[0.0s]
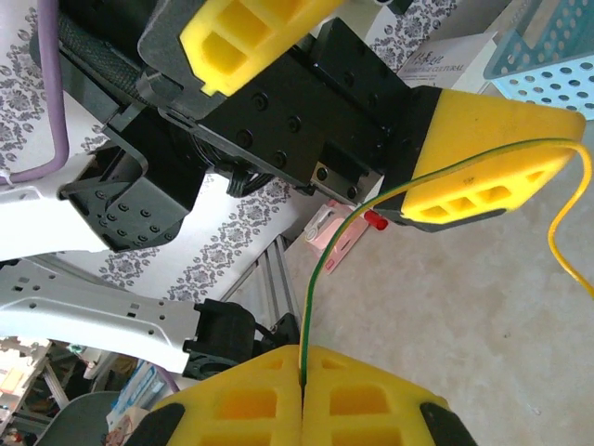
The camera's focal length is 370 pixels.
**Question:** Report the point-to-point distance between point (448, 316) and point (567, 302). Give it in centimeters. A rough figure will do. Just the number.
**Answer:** 10

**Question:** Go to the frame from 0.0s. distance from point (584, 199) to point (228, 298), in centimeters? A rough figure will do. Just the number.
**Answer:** 61

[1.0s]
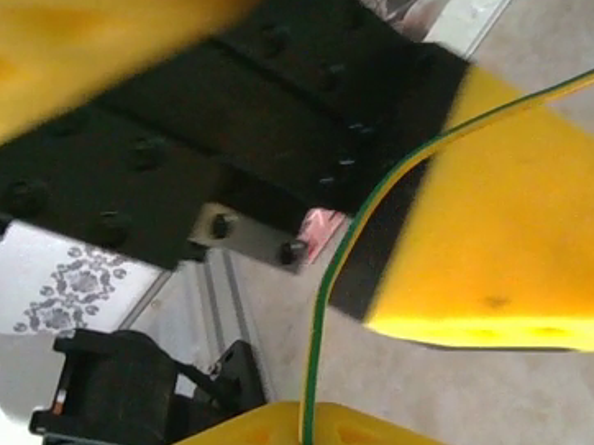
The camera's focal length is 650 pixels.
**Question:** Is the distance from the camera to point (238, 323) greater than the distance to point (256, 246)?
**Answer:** yes

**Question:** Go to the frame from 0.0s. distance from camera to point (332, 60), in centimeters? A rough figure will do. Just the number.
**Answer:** 15

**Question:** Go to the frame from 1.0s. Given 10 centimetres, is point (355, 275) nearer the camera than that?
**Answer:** no

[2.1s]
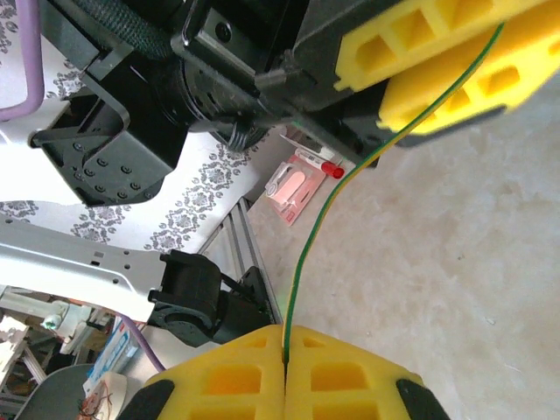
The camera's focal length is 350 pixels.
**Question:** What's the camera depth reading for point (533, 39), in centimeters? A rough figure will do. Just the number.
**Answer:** 8

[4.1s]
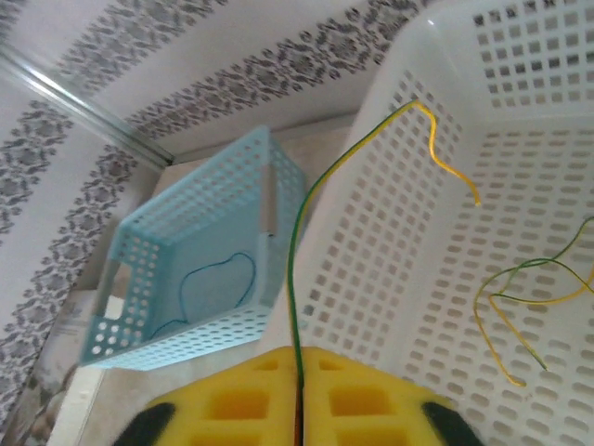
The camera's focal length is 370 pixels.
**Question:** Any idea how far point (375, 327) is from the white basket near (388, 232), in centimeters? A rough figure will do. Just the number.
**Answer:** 7

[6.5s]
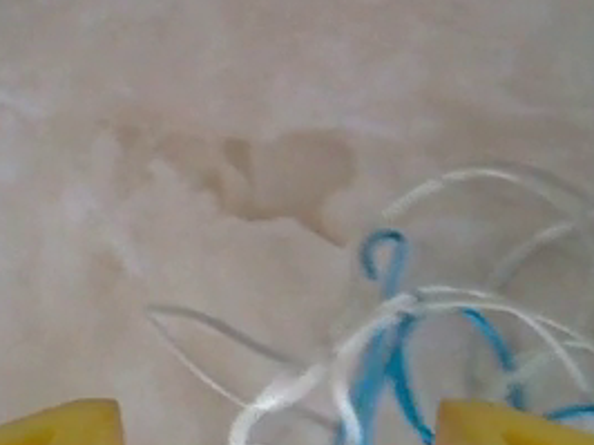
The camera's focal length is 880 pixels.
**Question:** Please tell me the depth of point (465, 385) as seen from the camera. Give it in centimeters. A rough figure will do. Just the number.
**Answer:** 19

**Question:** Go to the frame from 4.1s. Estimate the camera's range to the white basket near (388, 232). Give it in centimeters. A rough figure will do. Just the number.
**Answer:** 26

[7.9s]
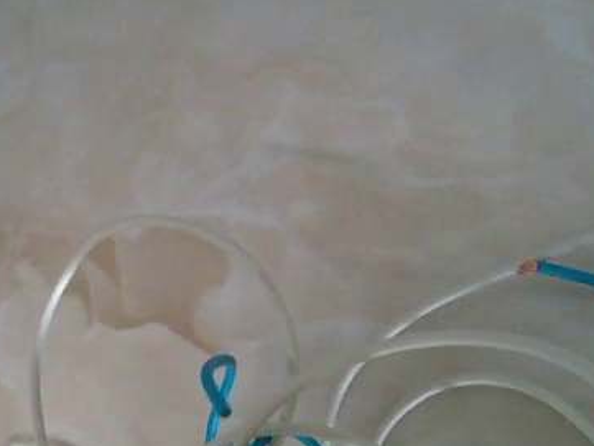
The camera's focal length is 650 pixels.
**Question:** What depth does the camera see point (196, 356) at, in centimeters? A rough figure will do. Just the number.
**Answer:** 13

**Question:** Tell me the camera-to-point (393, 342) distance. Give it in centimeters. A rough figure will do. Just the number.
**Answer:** 12

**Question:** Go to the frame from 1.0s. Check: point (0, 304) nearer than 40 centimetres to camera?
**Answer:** no

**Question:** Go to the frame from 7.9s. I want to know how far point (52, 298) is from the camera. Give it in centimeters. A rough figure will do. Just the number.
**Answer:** 15

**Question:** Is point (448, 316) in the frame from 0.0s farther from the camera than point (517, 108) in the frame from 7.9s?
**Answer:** yes

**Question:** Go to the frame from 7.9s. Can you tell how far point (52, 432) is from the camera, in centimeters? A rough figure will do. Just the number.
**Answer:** 14

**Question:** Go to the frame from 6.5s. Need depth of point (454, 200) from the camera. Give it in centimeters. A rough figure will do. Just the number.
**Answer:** 20

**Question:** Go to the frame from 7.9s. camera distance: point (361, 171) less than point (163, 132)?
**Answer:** yes

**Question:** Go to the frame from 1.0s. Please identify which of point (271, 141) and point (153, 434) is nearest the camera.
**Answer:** point (271, 141)

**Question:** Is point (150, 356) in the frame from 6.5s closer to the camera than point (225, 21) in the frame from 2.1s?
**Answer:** no

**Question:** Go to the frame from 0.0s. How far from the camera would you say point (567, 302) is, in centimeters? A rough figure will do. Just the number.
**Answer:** 27

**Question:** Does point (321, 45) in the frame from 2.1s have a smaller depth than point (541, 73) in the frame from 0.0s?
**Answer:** yes

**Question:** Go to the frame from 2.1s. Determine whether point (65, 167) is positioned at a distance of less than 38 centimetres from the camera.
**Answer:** yes

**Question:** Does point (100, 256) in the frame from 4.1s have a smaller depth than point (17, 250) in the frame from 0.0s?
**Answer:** no

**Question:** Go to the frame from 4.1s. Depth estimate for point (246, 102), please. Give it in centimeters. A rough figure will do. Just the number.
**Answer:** 52

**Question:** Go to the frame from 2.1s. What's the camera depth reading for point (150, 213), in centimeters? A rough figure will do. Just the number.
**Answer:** 68

